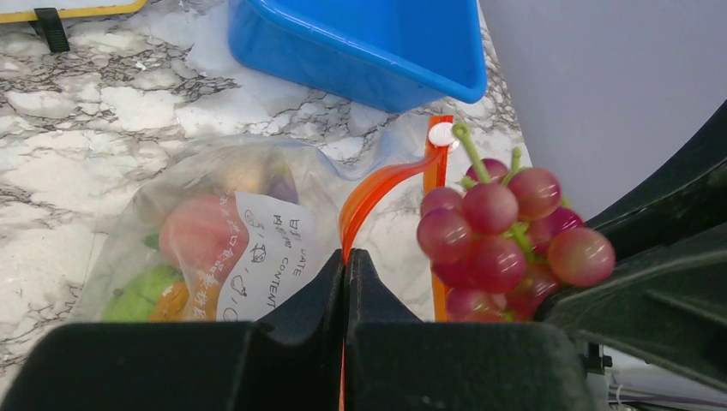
distance camera the point at (130, 253)
=> Somewhere near 29.9 cm.
distance camera the point at (569, 236)
=> Somewhere near 12.1 cm.
distance camera the point at (531, 277)
=> Somewhere near 12.6 cm.
distance camera the point at (60, 156)
=> Somewhere near 28.9 cm.
distance camera the point at (385, 103)
=> Somewhere near 48.2 cm.
distance camera the point at (659, 22)
=> Somewhere near 57.4 cm.
